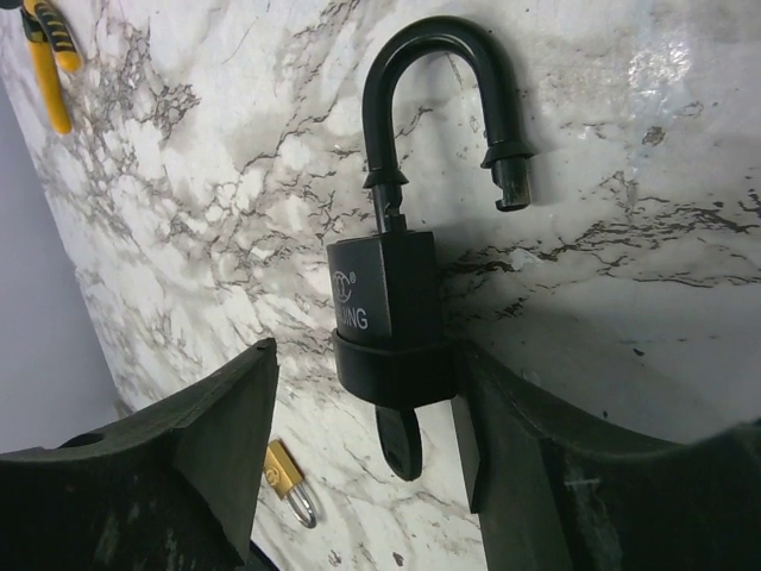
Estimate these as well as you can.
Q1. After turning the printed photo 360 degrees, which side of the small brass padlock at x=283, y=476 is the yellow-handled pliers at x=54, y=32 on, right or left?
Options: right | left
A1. left

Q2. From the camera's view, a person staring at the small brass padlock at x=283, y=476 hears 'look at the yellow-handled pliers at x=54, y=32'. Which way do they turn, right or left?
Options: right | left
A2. left

